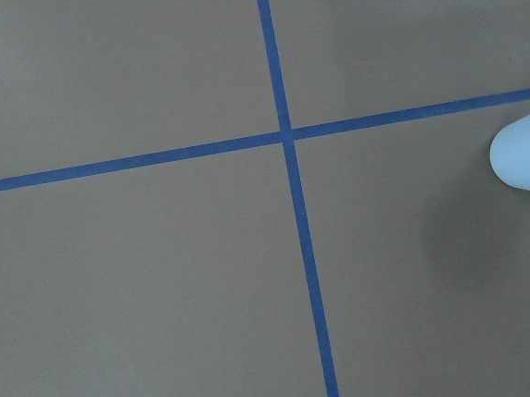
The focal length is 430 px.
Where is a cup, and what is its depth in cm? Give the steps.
Location: (513, 153)
Opposite edges: (509, 124), (509, 186)
Size in the image = 186 - 124 = 62 px
True size ~ 5.1 cm
Depth = focal length * true size / size in the image = 430 * 5.1 / 62 = 35.4 cm
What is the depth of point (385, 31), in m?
0.380
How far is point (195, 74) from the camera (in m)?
0.380
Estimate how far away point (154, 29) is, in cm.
38.2
